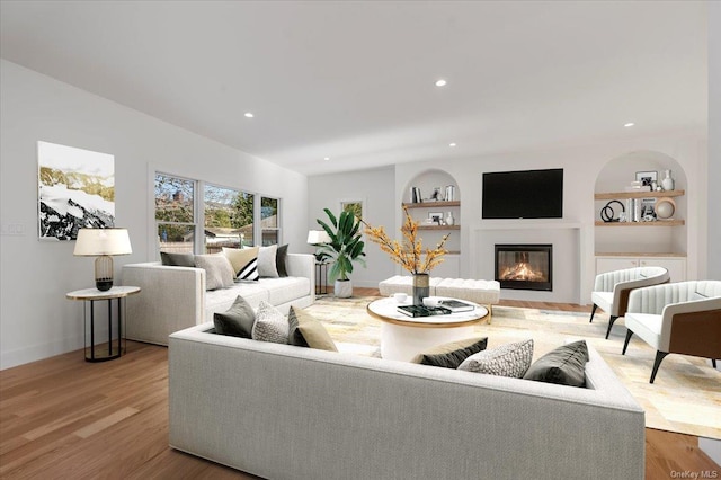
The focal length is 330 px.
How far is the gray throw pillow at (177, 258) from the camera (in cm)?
354.1
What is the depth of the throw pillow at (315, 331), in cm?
146.8
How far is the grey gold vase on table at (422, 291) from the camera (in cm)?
295.1
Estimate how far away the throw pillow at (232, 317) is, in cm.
162.8
